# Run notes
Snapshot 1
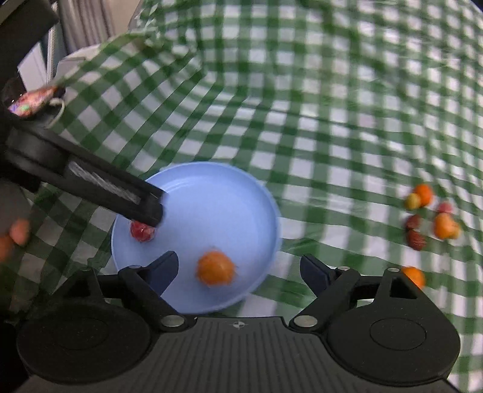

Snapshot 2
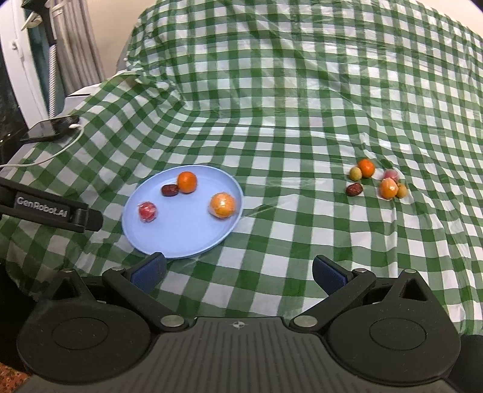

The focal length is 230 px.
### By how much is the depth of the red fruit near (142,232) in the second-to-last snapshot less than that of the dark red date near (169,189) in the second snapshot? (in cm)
13.7 cm

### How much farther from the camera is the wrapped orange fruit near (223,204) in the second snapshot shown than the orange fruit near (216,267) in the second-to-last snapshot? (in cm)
11.5 cm

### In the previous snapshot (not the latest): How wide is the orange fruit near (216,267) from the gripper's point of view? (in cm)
About 4.0 cm

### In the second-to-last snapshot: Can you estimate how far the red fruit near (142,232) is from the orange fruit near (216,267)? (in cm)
About 9.9 cm

